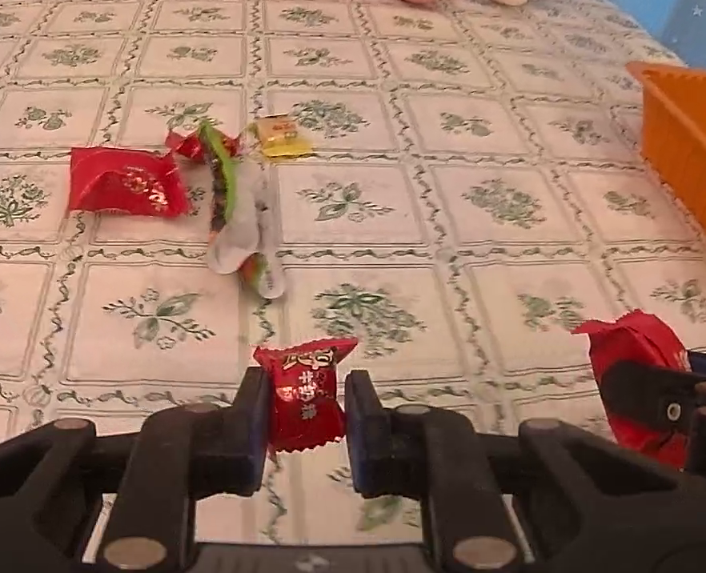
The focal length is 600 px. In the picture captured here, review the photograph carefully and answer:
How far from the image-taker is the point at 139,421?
0.770 feet

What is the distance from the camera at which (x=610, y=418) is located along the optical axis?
190 mm

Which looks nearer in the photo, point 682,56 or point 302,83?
point 302,83

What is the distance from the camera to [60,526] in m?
0.071

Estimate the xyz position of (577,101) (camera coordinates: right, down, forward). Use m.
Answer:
(0.196, -0.156, 0.473)

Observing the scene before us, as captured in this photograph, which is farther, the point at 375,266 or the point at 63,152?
the point at 63,152

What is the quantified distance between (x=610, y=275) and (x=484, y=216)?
8.5 cm

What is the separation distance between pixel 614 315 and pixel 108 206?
0.285 m

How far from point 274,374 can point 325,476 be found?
0.336 ft

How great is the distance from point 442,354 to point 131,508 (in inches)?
8.85

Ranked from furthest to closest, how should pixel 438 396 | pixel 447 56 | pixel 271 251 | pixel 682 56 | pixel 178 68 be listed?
1. pixel 682 56
2. pixel 447 56
3. pixel 178 68
4. pixel 271 251
5. pixel 438 396

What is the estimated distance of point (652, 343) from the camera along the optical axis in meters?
0.184

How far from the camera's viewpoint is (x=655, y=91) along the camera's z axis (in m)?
0.378

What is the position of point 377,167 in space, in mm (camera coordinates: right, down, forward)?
(16, -75, 374)

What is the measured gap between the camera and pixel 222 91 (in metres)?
0.410

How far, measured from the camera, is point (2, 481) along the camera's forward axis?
7.5 centimetres

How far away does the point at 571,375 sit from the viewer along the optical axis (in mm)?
283

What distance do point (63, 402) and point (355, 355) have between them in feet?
0.436

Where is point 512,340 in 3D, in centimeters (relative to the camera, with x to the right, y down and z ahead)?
(8.0, 2.8, 29.4)

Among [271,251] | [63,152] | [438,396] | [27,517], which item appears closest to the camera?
[27,517]

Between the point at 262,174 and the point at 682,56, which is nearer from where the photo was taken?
the point at 262,174

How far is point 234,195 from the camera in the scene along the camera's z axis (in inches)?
11.97

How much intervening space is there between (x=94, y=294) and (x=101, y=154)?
7.8 centimetres
